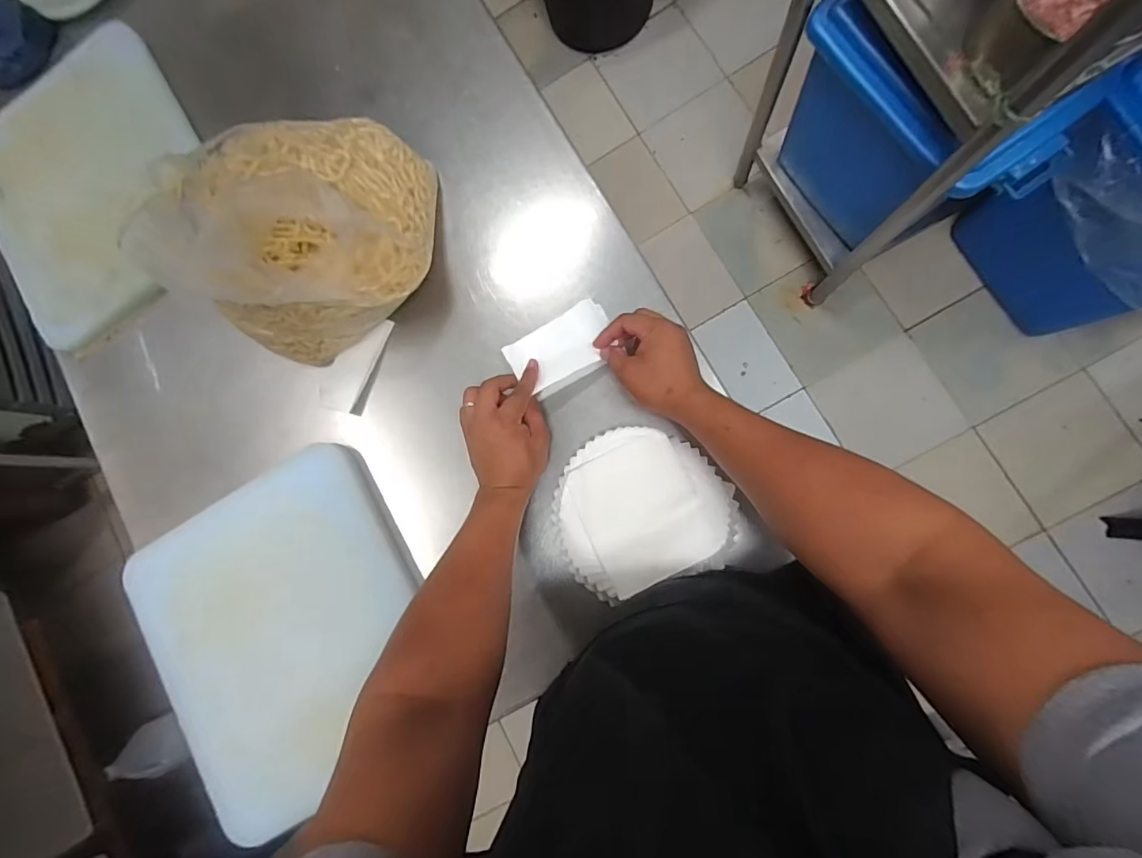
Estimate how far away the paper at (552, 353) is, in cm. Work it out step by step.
Edge pixels: (514, 373), (608, 316)
Physical size ≈ 13.3 cm
Size in pixels = √((608 − 514)² + (373 − 316)²) = 110 px
Focal length ≈ 510 px
Distance from the camera = focal length × physical size ÷ size in pixels = 510 × 13.3 ÷ 110 = 61.7 cm
